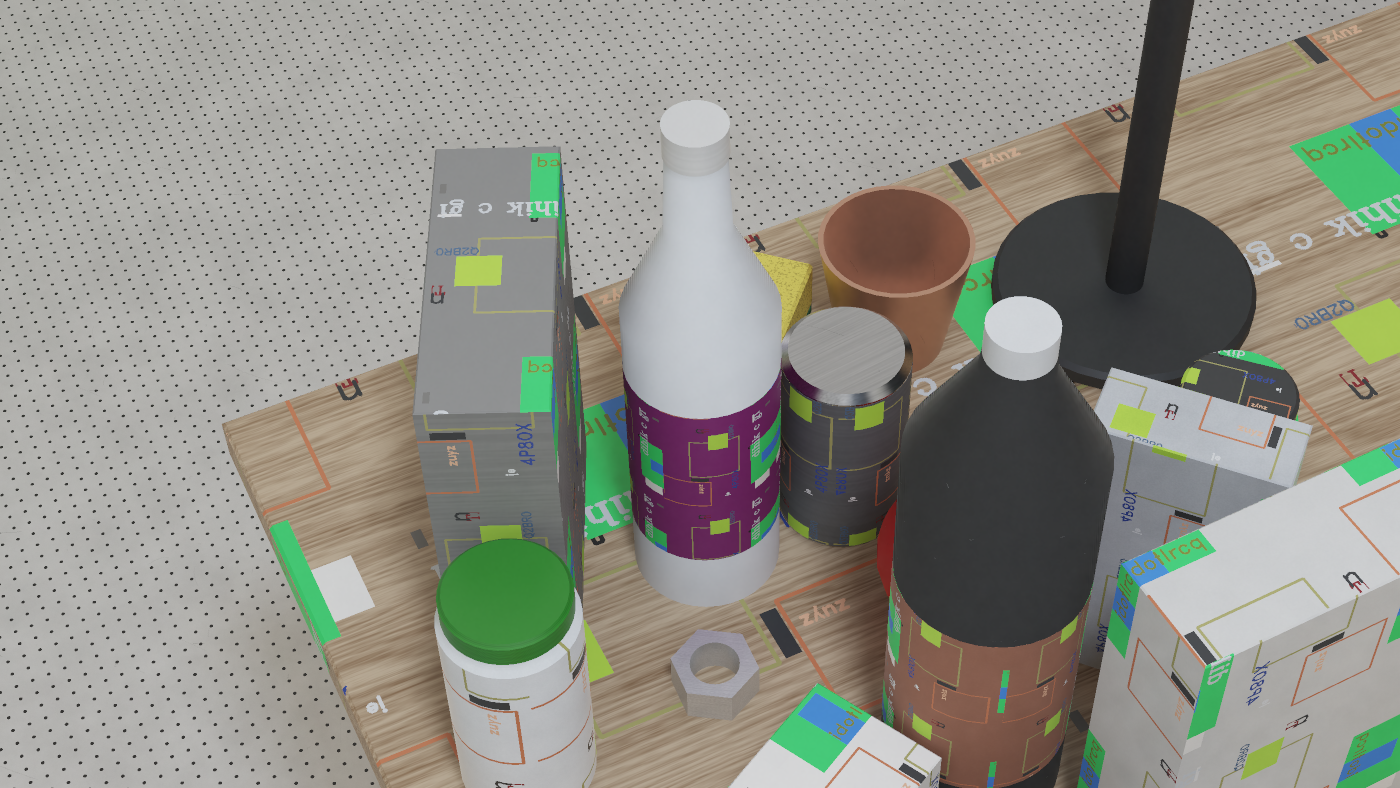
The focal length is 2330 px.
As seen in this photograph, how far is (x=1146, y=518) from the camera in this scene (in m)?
1.072

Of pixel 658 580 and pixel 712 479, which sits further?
pixel 658 580

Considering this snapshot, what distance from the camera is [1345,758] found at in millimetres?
1059

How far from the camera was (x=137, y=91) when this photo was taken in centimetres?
248.9

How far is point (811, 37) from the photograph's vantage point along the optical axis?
8.286 feet

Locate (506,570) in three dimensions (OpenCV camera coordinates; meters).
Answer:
(-0.086, 0.078, 1.036)

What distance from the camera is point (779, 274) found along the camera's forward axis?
1.303 m

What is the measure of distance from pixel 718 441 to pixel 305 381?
46.39 inches

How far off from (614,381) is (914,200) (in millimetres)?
195

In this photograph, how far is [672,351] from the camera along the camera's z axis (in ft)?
3.475

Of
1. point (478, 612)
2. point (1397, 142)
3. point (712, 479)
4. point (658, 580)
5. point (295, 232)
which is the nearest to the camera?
point (478, 612)

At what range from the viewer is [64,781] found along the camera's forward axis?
1.931 m

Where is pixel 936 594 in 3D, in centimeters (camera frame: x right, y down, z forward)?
(10.0, 8.5, 98.3)

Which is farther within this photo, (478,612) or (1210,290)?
(1210,290)

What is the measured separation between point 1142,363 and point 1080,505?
1.191ft

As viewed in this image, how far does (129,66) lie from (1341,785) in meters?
1.784

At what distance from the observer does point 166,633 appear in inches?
79.81
